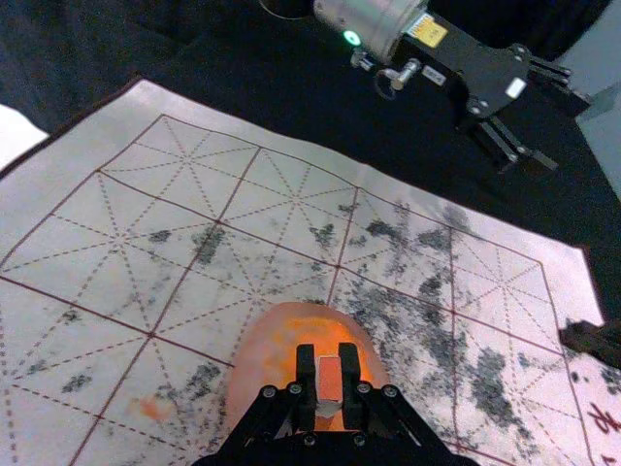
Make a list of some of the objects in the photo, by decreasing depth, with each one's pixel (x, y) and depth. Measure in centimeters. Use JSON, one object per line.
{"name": "white calligraphy practice cloth", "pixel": [141, 244], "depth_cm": 26.2}
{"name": "orange translucent bowl", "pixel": [266, 354], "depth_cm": 22.4}

